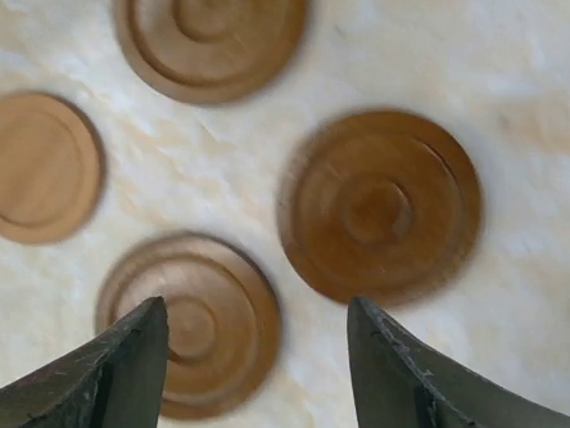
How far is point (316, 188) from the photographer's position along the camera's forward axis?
304 millimetres

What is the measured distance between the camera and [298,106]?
0.310 meters

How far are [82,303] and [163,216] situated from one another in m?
0.075

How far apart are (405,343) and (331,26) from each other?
0.234 metres

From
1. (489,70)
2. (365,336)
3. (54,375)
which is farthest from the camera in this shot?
(489,70)

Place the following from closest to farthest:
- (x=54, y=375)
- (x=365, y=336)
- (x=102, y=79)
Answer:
(x=54, y=375) → (x=365, y=336) → (x=102, y=79)

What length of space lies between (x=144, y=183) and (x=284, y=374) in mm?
138

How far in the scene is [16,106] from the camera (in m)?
0.323

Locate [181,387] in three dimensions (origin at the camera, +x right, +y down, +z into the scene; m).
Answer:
(-0.060, 0.101, 0.319)

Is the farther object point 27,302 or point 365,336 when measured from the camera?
point 27,302

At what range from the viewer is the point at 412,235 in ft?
0.979

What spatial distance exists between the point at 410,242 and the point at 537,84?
0.106m

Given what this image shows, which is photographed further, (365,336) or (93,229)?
(93,229)

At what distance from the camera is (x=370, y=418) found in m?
0.117

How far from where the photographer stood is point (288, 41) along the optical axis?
298 millimetres

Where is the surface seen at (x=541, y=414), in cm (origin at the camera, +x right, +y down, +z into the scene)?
(3.5, 2.8, 7.6)

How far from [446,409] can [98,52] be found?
303 mm

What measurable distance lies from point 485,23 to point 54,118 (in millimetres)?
245

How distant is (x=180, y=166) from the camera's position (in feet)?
1.049

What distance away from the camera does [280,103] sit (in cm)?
31.1

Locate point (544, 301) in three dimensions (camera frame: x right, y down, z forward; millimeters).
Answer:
(140, 47, 300)

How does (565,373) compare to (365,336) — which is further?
(565,373)

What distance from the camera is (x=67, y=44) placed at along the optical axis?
324 millimetres
